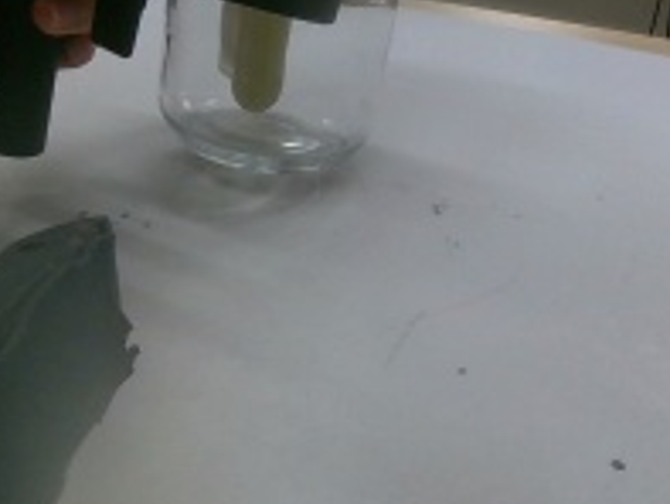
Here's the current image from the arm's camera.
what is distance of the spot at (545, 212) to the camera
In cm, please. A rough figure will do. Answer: 27cm
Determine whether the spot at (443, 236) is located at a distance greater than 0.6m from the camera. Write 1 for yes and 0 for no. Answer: 0
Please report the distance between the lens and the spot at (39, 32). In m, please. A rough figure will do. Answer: 0.26m
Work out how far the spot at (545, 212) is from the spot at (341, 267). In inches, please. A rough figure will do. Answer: 3in
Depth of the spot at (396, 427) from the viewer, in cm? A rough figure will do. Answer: 19cm
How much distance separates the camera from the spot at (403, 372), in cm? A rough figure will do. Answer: 20cm
